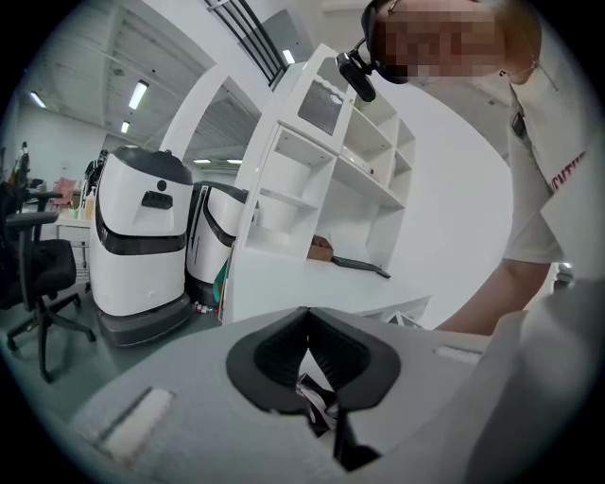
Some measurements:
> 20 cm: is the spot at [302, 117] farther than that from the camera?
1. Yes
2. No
1.
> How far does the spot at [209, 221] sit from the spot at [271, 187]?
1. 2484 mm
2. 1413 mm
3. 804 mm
3.
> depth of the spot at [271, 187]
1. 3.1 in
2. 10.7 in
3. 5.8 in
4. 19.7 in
4.
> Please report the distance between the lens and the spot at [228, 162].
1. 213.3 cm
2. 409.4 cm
2.
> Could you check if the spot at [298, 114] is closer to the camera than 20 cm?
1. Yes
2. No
2.
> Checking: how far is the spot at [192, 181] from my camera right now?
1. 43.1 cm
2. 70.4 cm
2.
